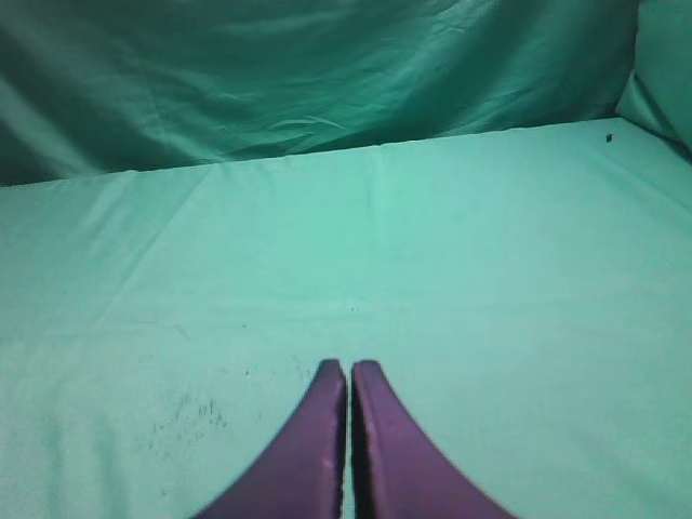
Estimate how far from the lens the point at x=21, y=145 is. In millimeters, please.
approximately 775 millimeters
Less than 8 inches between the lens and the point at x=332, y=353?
no
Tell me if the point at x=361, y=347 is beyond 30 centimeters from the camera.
yes
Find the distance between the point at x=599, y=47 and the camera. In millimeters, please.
approximately 632 millimeters
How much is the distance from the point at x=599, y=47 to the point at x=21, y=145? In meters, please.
approximately 0.788 meters
